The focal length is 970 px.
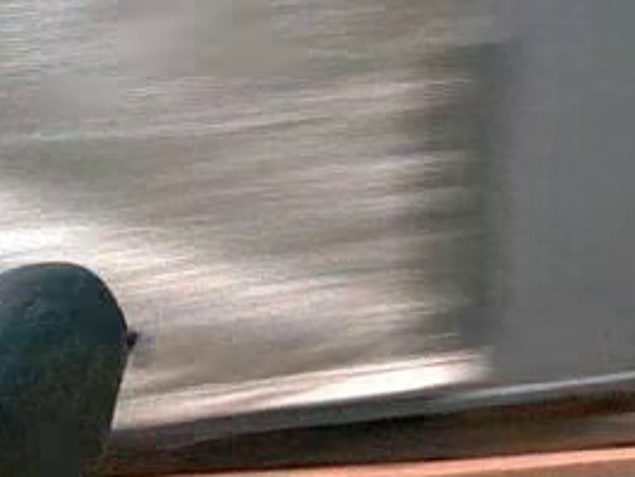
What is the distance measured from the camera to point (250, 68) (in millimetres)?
317

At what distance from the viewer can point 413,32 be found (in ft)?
1.056

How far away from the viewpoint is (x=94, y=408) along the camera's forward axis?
96mm

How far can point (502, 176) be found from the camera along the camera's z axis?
0.350 metres

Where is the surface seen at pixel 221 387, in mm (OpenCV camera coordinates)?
(-36, 56, 363)

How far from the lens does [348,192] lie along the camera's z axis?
342 mm

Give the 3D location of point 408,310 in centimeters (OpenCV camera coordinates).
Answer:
(3.5, 2.7, 36.5)

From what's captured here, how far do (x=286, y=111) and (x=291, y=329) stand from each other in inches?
3.26

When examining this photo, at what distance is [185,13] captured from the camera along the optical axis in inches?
12.07

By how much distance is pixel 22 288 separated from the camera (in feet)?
0.294

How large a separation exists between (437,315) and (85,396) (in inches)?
11.17

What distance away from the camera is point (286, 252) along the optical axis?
0.347m

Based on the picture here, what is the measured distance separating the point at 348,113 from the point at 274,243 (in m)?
0.053

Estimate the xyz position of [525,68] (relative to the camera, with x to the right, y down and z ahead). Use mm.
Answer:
(72, -59, 335)

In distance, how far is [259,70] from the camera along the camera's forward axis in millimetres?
318
